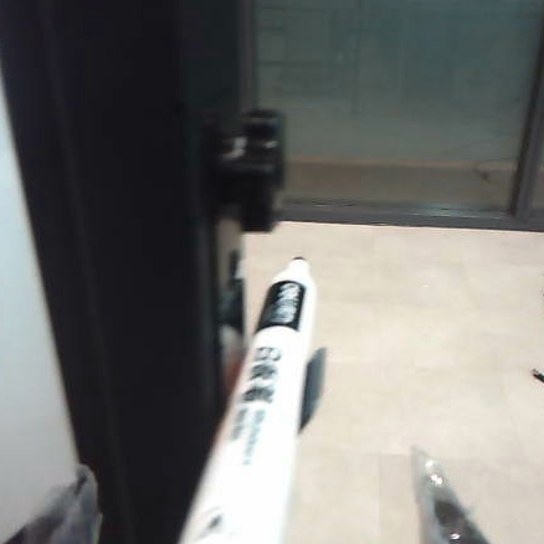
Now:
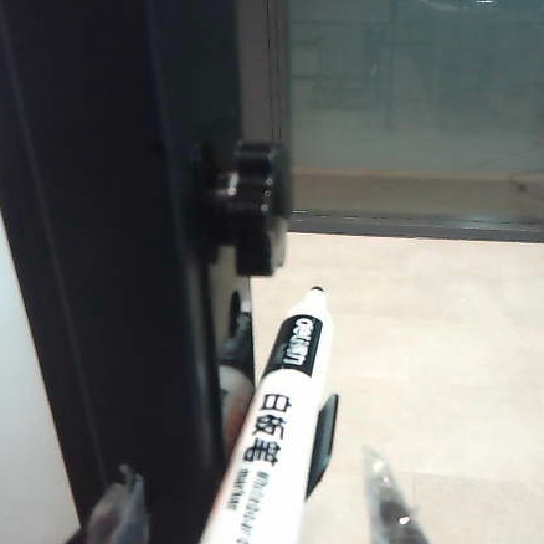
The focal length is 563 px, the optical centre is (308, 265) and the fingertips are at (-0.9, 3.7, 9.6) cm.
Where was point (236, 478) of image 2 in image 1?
[236, 416]
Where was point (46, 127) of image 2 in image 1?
[78, 96]
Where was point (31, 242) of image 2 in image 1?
[54, 212]
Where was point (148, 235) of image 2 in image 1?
[165, 191]
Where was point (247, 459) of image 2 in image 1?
[246, 400]
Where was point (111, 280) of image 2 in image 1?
[128, 235]
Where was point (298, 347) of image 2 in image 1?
[286, 307]
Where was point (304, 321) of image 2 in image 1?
[290, 285]
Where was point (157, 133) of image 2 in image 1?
[178, 95]
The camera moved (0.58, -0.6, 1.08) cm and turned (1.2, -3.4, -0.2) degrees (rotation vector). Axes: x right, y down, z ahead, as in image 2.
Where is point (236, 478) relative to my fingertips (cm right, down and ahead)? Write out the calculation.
Match in image 1: (236, 416)
Lens distortion: small
With the camera's turn undone = (236, 416) rotated by (-1.2, 3.4, 0.2) degrees = (269, 428)
Parallax in y = 428 - 478 = -50 px
Pixels from centre = 428 - 265 = 163 px
Depth = (focal length * move down - pixels from centre * move ahead) / parallax = (563 * (-0.6) - 163 * 1.08) / (-50) = (-337.8 - 176.04) / (-50) = -513.84 / (-50) = 10.3 cm
Right of the camera = (x - centre x) * depth / focal length = (236 - 308) * 10.3 / 563 = -1.3 cm
Down from the camera = (y - centre y) * depth / focal length = (478 - 265) * 10.3 / 563 = 3.9 cm
Offset = (right, down, depth) - fingertips = (-1.3, 3.9, 10.3) - (-0.9, 3.7, 9.6) = (-0.4, 0.2, 0.7) cm
If I closed now, would that point be between the fingertips? maybe
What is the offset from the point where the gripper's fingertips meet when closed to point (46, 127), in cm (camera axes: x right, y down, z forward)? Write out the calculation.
Match in image 1: (78, 96)
Lens distortion: small
With the camera's turn undone = (78, 96) rotated by (-1.2, 3.4, 0.2) degrees = (118, 112)
Parallax in x = 118 - 46 = 72 px
Pixels from centre = 118 - 308 = -190 px
Depth = (focal length * move right - pixels from centre * move ahead) / parallax = (563 * 0.58 - (-190) * 1.08) / 72 = (326.54 - (-205.2)) / 72 = 531.74 / 72 = 7.4 cm
Right of the camera = (x - centre x) * depth / focal length = (46 - 308) * 7.4 / 563 = -3.4 cm
Down from the camera = (y - centre y) * depth / focal length = (127 - 265) * 7.4 / 563 = -1.8 cm
Offset = (right, down, depth) - fingertips = (-3.4, -1.8, 7.4) - (-0.9, 3.7, 9.6) = (-2.5, -5.5, -2.2) cm
If I closed now, would that point be between the fingertips? no
